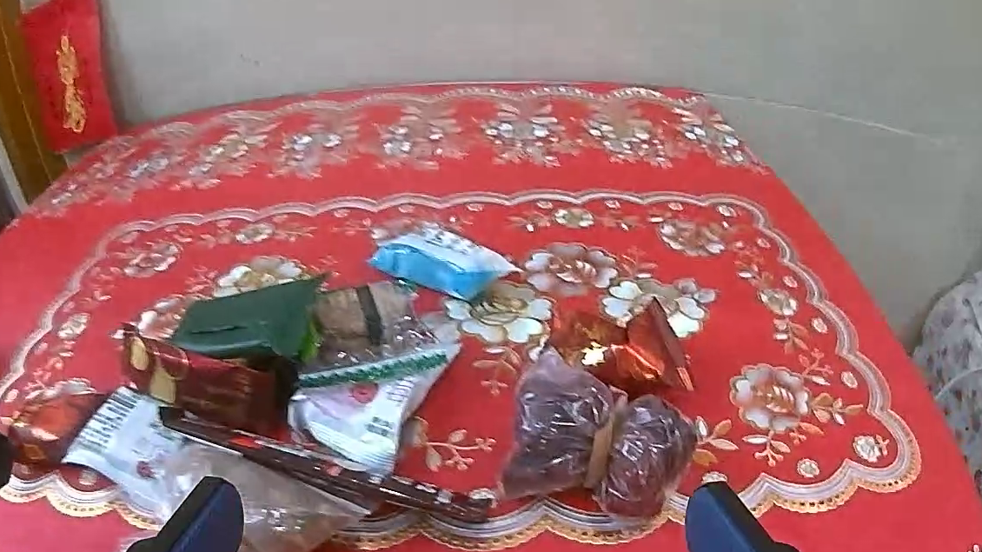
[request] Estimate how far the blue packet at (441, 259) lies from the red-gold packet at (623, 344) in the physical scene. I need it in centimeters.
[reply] 11.5 cm.
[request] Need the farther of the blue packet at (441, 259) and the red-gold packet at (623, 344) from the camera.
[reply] The blue packet.
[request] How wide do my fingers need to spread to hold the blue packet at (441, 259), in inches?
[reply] 1.4 in.
